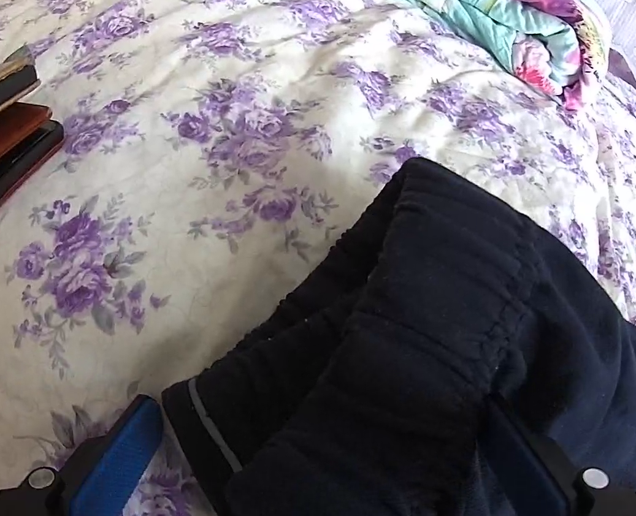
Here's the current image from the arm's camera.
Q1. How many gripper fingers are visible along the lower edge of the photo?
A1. Two fingers

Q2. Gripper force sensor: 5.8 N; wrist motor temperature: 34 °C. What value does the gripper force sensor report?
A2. The gripper force sensor reports 5.8 N.

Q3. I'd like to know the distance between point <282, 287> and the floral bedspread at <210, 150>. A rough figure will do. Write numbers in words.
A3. Seven centimetres

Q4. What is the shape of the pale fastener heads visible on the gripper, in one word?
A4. Round

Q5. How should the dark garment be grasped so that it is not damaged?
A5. Pinch a fold gently, without yanking

